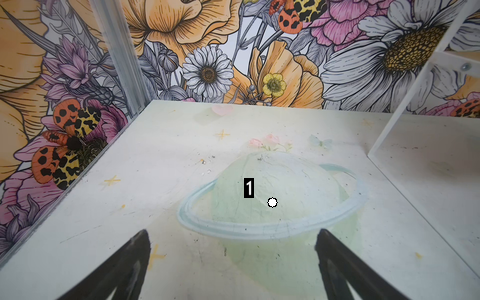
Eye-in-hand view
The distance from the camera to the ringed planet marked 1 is 234 mm.
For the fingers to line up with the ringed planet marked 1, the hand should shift 55 mm right.
